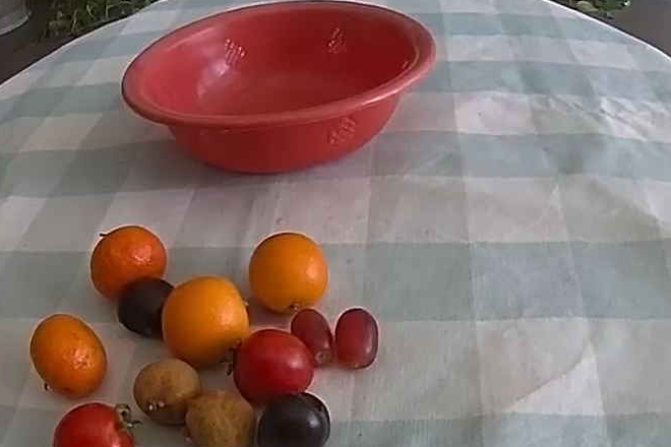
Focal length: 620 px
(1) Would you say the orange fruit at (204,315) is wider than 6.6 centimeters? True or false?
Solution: False.
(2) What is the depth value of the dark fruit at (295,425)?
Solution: It's about 22.8 centimeters away.
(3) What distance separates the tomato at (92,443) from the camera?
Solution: Depth: 22.5 centimeters.
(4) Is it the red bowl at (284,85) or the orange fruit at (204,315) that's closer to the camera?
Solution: The orange fruit is closest.
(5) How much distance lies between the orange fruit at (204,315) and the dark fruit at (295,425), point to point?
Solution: They're about 6.5 centimeters apart.
